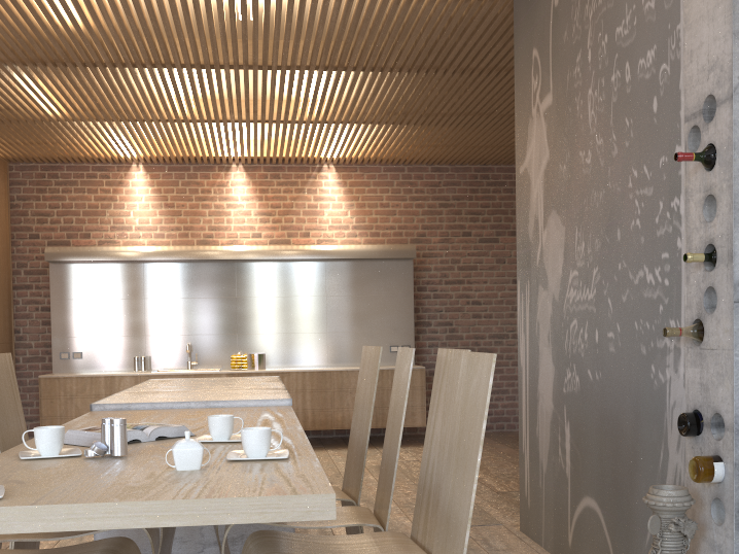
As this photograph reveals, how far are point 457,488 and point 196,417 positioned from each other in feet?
6.16

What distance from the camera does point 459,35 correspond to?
648 cm

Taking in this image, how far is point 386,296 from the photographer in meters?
10.5

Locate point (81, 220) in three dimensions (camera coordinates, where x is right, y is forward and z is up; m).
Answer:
(-3.32, 10.50, 0.64)

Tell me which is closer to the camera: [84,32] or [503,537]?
[503,537]

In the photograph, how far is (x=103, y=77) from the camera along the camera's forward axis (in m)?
7.34

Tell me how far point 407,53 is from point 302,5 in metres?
1.20

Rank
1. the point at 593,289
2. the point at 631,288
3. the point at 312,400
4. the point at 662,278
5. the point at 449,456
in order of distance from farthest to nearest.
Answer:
the point at 312,400
the point at 593,289
the point at 631,288
the point at 662,278
the point at 449,456

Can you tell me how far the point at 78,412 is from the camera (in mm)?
9322

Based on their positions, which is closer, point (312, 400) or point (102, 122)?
point (102, 122)

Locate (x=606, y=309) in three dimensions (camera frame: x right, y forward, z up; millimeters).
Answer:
(1087, 4146, -152)

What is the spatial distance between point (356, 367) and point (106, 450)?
7.39 meters

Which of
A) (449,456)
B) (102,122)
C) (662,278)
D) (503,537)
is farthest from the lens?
(102,122)

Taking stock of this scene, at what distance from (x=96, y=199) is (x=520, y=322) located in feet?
21.6

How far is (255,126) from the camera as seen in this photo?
8888mm

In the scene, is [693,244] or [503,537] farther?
[503,537]

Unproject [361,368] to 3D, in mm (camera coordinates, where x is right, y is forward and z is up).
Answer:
(-35, 4131, -420)

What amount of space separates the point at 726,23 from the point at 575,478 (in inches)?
91.3

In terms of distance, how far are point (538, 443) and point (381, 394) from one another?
185 inches

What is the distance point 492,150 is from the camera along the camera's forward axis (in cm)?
1031

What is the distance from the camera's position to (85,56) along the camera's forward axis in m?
6.63

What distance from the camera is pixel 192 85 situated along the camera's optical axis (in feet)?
24.4

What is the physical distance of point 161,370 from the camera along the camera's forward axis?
9986 millimetres
